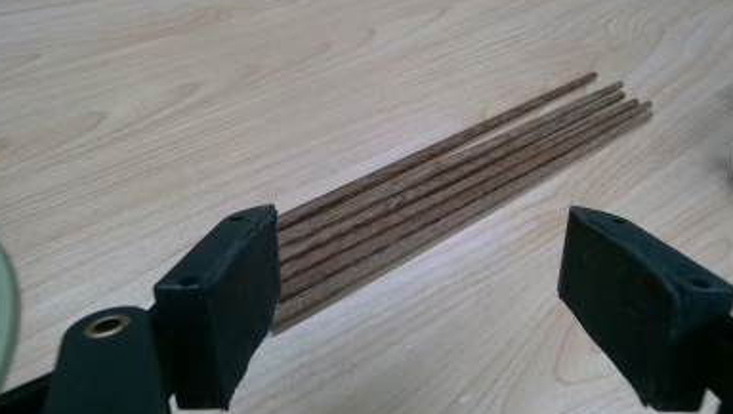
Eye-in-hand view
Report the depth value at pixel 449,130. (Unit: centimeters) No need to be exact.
23cm
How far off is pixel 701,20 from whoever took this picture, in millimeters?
325mm
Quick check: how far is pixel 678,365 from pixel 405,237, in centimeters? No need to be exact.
12cm
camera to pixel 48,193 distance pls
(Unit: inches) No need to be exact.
7in
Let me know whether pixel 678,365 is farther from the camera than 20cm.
no
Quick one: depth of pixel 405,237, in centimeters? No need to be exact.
18cm
